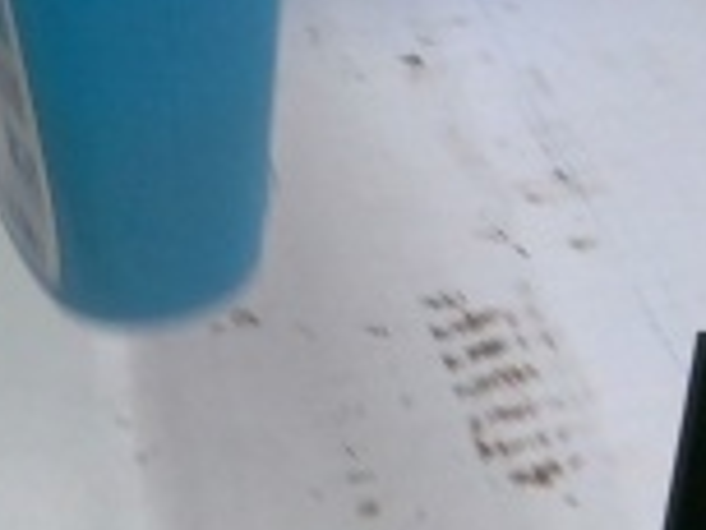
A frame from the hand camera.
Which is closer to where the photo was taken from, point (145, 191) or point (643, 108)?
point (145, 191)

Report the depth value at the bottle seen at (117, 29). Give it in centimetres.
11.2 centimeters

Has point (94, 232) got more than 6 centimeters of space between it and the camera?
yes

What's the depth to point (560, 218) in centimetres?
38.0 centimeters

